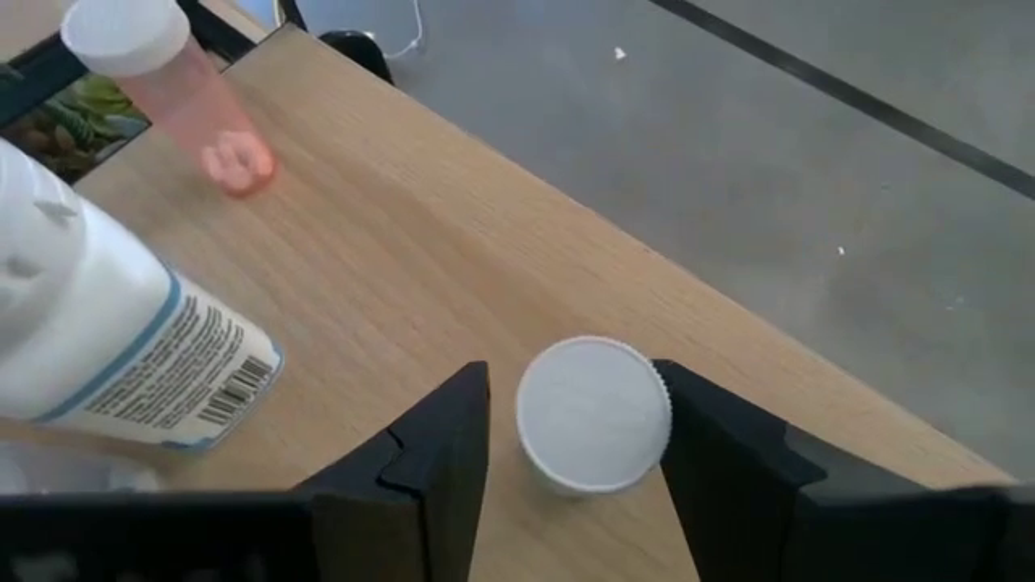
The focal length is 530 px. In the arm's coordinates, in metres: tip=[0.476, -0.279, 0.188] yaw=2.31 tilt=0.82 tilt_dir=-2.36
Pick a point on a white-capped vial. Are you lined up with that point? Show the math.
White-capped vial: pixel (594, 411)
Spot straight below the gripper: (578, 379)
Offset right in the image ≈ 0.002 m
Offset up in the image ≈ -0.011 m
Image right, in the arm's axes = (cos(yaw), sin(yaw)) = (cos(2.31), sin(2.31)) = (-0.674, 0.739)
Image up, in the arm's axes = (-sin(yaw), cos(yaw)) = (-0.739, -0.674)
Move = offset right × image right + offset up × image up = 0.002 × (-0.674, 0.739) + (-0.011) × (-0.739, -0.674) = (0.007, 0.009) m
Target = tip + move = (0.476, -0.279) + (0.007, 0.009) = (0.483, -0.270) m
Distance to move = √(0.007² + 0.009²) = 0.011 m
Lined up (within 0.02 m)? 0.011 < 0.02, so yes
